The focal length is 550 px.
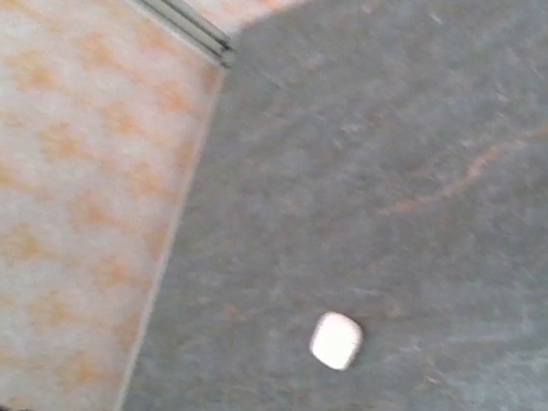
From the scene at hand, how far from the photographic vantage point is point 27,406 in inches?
28.77

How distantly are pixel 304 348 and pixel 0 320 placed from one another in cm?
41.9

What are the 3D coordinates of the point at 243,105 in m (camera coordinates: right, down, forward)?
(-0.039, -0.136, 0.776)

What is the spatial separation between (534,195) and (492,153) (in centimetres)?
5.9

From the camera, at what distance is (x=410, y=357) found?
429mm

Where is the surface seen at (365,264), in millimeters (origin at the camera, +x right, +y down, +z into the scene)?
(86, 55, 502)

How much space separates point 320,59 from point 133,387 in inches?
18.80

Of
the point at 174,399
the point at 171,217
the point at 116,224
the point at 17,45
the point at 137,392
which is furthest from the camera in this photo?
the point at 171,217

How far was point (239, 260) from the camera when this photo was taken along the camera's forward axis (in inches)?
25.48

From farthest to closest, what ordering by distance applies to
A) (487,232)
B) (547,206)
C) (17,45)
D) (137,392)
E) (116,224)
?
(116,224) → (17,45) → (137,392) → (487,232) → (547,206)

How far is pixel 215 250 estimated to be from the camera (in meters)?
0.692

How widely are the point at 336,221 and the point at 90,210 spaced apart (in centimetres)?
40.2

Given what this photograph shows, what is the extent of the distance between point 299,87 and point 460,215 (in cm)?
31.5

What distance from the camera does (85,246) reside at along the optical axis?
0.794 meters

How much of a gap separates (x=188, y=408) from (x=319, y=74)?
41.9 centimetres

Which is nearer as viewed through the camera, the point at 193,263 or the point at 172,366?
the point at 172,366

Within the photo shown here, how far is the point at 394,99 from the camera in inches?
21.98

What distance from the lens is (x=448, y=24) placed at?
0.544 meters

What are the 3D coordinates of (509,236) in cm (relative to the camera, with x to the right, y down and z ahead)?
(18.2, 2.4, 40.4)

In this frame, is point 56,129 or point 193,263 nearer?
point 193,263

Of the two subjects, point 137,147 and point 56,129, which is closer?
point 56,129

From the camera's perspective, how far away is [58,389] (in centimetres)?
75.6

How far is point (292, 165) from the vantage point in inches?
25.30
